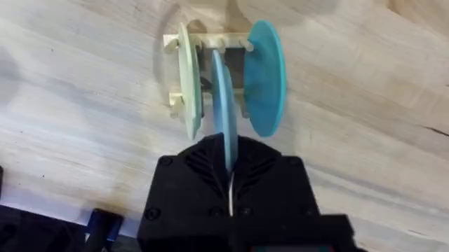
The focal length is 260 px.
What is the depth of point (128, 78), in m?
0.316
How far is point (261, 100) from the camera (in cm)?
25.7
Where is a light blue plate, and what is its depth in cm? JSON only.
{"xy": [264, 85], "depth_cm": 24.6}
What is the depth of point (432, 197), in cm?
42.3
